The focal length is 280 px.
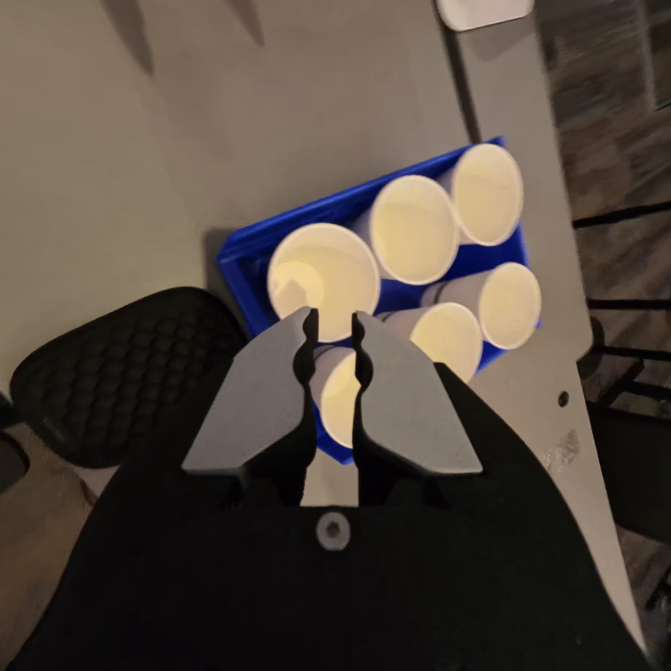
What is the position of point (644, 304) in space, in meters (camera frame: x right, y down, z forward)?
(0.702, -0.070, 0.639)

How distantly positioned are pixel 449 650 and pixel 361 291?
21.5 centimetres

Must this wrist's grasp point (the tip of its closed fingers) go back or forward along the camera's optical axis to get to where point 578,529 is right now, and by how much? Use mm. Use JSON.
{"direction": "back", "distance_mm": 89}

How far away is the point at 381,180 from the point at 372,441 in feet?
0.743

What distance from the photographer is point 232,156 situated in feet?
0.919

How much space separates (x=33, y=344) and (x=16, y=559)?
1.078m

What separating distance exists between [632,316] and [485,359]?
250.7 centimetres

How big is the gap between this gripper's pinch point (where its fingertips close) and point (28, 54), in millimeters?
324

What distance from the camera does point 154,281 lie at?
0.880 ft

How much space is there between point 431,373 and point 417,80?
419 millimetres

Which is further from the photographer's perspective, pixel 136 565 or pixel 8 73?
pixel 8 73

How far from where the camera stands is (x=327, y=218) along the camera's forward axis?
10.53 inches

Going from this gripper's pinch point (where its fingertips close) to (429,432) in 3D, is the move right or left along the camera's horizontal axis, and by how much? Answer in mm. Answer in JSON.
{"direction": "right", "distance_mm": 24}

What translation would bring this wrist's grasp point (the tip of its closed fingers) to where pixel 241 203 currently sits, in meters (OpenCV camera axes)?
(-0.096, -0.125, 0.145)

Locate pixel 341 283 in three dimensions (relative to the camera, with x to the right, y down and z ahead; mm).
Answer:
(5, -44, 239)

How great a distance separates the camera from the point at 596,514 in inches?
27.66

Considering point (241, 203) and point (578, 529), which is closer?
point (578, 529)

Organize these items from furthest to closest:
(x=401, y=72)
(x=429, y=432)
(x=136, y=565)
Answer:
(x=401, y=72), (x=429, y=432), (x=136, y=565)

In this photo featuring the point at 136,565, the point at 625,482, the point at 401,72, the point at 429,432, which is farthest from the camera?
the point at 625,482

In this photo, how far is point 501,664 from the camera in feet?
0.119

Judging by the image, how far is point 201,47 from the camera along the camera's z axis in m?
0.259

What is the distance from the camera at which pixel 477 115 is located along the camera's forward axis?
38.5 cm

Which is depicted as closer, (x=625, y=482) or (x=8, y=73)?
(x=8, y=73)

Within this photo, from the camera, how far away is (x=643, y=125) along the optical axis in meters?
1.763

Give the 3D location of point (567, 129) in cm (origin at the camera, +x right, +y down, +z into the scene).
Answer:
(123.1, -109.7, 149.7)

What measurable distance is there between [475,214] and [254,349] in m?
0.271

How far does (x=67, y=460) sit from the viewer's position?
244 millimetres
